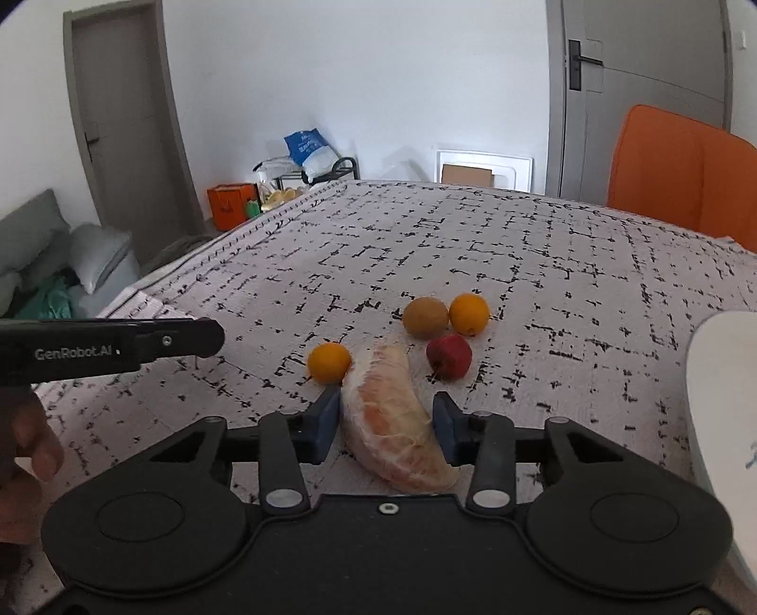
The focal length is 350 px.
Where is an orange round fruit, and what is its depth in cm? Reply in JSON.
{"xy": [469, 310], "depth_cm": 20.4}
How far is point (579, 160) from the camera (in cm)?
129.8
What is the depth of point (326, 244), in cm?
33.3
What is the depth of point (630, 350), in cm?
18.4
